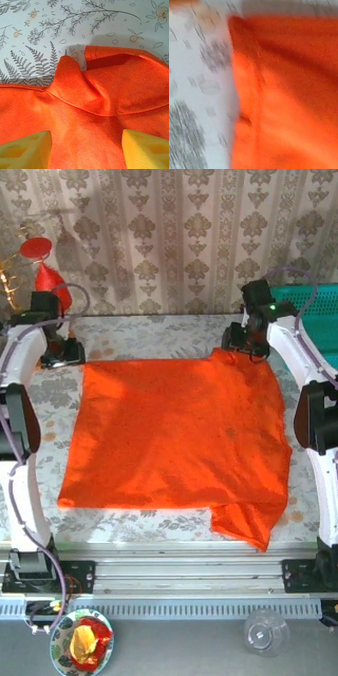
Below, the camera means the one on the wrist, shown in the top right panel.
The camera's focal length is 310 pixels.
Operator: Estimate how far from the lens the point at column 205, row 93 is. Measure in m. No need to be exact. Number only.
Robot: 0.18
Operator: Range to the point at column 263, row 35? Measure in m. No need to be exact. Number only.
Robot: 0.18
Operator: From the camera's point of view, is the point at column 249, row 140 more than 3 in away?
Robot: yes
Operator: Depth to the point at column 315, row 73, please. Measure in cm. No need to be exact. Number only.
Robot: 18
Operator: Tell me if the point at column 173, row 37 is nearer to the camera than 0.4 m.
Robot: yes
